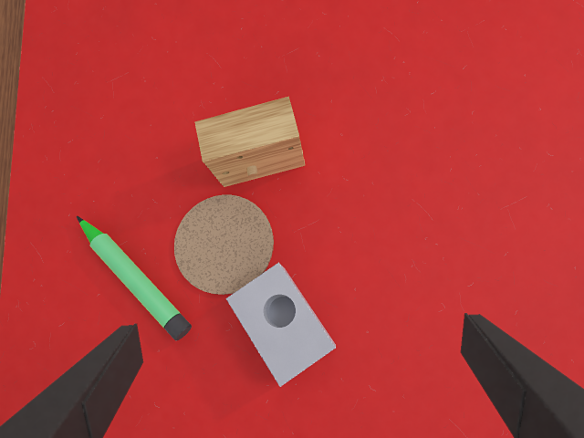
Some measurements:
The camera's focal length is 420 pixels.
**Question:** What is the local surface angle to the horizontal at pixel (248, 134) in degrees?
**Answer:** 0

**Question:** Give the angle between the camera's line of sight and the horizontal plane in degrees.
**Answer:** 75

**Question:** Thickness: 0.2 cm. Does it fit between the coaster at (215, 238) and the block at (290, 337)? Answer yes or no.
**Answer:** Yes.

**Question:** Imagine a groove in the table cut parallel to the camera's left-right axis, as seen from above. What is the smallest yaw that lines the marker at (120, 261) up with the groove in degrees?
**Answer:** 44

